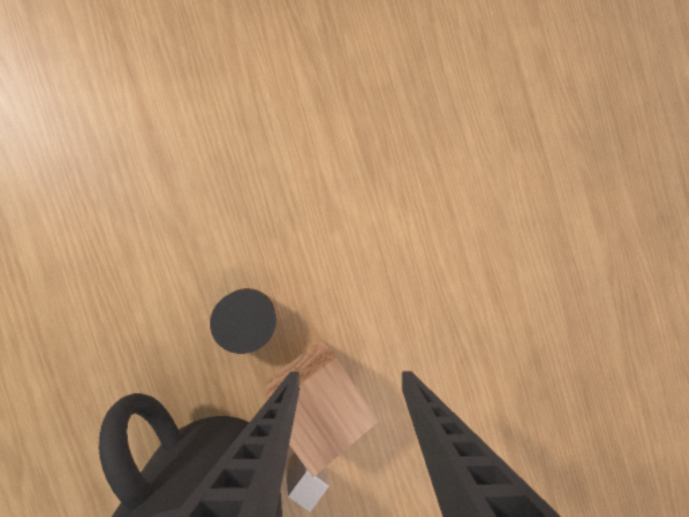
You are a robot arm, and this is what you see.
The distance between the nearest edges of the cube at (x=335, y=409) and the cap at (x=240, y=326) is 1.0 inches.
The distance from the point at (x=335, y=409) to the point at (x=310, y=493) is 2.7 inches.
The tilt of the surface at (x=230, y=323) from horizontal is 0°.
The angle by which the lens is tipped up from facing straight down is 15°.
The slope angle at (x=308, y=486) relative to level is 0°.
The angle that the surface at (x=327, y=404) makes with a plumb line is 90°.
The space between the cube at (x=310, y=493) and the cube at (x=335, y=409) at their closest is 0.5 inches.
